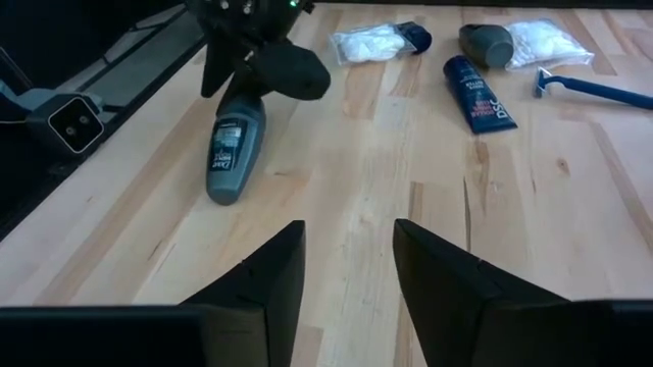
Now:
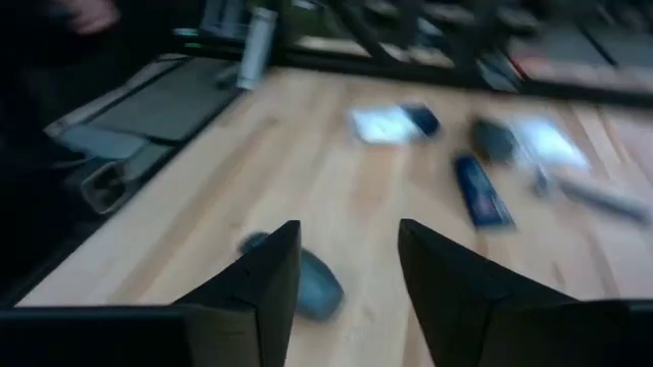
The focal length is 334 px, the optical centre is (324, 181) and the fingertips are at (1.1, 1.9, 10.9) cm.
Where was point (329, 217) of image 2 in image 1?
[315, 136]
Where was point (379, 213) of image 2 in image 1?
[368, 125]
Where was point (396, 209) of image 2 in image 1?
[386, 121]
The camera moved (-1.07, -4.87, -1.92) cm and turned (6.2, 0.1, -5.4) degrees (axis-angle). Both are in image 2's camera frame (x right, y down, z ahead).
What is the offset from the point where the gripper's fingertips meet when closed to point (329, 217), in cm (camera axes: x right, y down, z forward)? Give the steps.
Match in image 1: (315, 136)
Lens distortion: small
Without the rotation = (315, 136) rotated by (-6.2, -0.1, 5.4) degrees = (317, 172)
Shift in y = 172 − 217 = -45 px
Pixels from centre = 172 − 181 = -9 px
Depth = (focal length × move down − pixels from centre × move ahead) ÷ shift = (334 × (-4.87) − (-9) × (-1.92)) ÷ (-45) = (-1626.58 − 17.28) ÷ (-45) = -1643.86 ÷ (-45) = 36.5 cm
Right of the camera = (x − centre x) × depth ÷ focal length = (329 − 324) × 36.5 ÷ 334 = 0.5 cm
Down from the camera = (y − centre y) × depth ÷ focal length = (217 − 181) × 36.5 ÷ 334 = 3.9 cm
Offset = (right, down, depth) − fingertips = (0.5, 3.9, 36.5) − (1.1, 1.9, 10.9) = (-0.6, 2.0, 25.6) cm
Is that point where the fingertips would close? no
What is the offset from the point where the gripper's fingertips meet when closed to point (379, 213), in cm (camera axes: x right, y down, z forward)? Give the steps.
Match in image 1: (368, 125)
Lens distortion: small
Without the rotation = (368, 125) rotated by (-6.2, -0.1, 5.4) degrees = (370, 166)
Shift in y = 166 − 213 = -47 px
Pixels from centre = 166 − 181 = -15 px
Depth = (focal length × move down − pixels from centre × move ahead) ÷ shift = (334 × (-4.87) − (-15) × (-1.92)) ÷ (-47) = (-1626.58 − 28.8) ÷ (-47) = -1655.38 ÷ (-47) = 35.2 cm
Right of the camera = (x − centre x) × depth ÷ focal length = (379 − 324) × 35.2 ÷ 334 = 5.8 cm
Down from the camera = (y − centre y) × depth ÷ focal length = (213 − 181) × 35.2 ÷ 334 = 3.4 cm
Offset = (right, down, depth) − fingertips = (5.8, 3.4, 35.2) − (1.1, 1.9, 10.9) = (4.7, 1.5, 24.3) cm
Is that point where the fingertips would close? no
